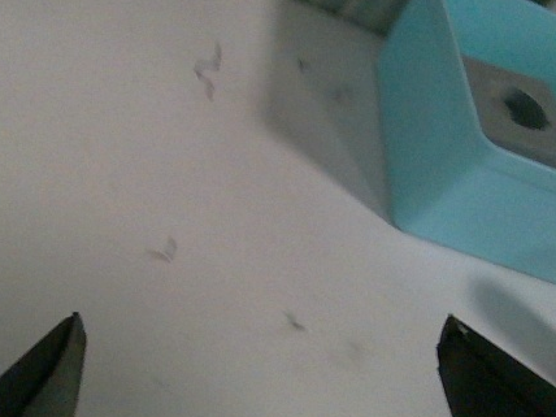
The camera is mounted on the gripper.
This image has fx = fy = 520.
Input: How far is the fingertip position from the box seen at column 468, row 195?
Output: approximately 30.6 cm
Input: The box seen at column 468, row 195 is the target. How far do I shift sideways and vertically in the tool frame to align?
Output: right by 17.3 cm, down by 9.7 cm
